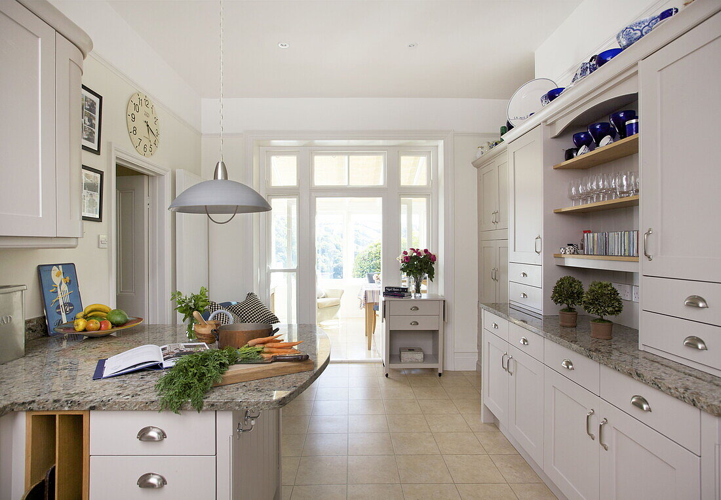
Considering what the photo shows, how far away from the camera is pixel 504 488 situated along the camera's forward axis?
2.26 meters

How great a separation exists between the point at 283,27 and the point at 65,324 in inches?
93.4

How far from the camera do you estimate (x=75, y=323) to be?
2.07 meters

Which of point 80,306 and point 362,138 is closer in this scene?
point 80,306

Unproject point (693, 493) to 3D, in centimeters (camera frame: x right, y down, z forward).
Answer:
(100, 73, 123)

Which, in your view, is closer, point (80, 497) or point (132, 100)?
point (80, 497)

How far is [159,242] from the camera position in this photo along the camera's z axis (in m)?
3.54

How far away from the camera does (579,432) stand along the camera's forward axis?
185 cm

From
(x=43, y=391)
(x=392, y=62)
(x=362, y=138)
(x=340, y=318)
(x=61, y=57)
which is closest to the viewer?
(x=43, y=391)

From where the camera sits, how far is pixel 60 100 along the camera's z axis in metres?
1.72

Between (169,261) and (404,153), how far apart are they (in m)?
2.72

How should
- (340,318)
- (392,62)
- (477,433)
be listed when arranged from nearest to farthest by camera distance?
(477,433) → (392,62) → (340,318)

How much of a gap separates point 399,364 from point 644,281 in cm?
286

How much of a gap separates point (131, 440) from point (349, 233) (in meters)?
3.78

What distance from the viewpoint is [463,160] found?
445 centimetres

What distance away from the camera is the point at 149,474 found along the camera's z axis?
129cm

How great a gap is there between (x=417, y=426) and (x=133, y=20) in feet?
11.7

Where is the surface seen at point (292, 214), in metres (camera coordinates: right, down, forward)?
(-0.78, -0.40, 4.66)

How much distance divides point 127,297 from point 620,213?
3.79 meters

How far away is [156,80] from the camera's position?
3.38 metres

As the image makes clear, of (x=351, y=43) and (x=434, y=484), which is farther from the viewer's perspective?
(x=351, y=43)

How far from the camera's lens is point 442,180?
4477mm

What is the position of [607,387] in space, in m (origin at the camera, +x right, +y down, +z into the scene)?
(1.00, 0.56, 1.66)
